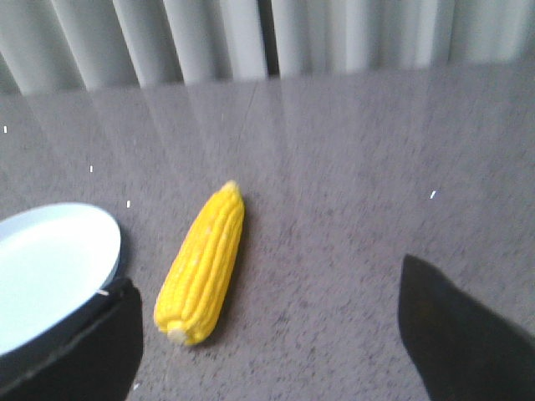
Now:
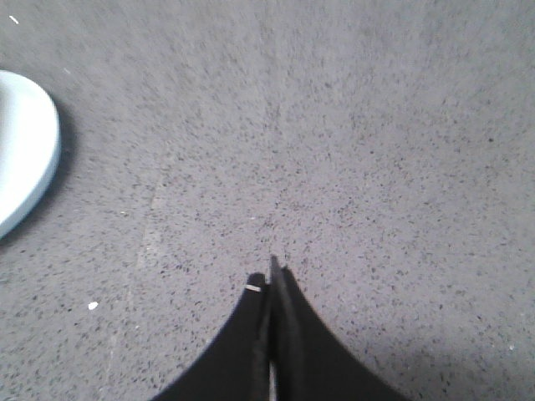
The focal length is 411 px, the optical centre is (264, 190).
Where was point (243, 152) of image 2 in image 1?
[262, 263]
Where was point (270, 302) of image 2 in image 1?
on the gripper
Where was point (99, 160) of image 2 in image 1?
[148, 270]
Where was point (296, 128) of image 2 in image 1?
[304, 244]
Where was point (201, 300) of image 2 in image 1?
[223, 383]
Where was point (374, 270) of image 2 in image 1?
[368, 359]
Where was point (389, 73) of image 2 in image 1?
[378, 202]
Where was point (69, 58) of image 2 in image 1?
[131, 193]
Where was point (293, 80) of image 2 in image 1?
[303, 208]
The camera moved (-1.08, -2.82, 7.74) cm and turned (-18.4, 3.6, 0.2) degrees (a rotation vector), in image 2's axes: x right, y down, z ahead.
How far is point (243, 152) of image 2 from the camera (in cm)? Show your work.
In image 1: (262, 263)
Lens distortion: small
With the camera's turn undone = (262, 263) rotated by (18.4, -3.6, -0.2) degrees = (236, 130)
Parallax in y = 130 − 152 = -22 px
Pixels from centre = 130 − 190 = -60 px
Depth = (focal length × move down − pixels from centre × move ahead) / parallax = (411 × (-2.82) − (-60) × 7.74) / (-22) = (-1159.02 − (-464.4)) / (-22) = -694.62 / (-22) = 31.6 cm
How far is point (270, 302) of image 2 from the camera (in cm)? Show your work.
In image 1: it moves with the camera, so can't triangulate
Depth by eye ≈ 9.4 cm
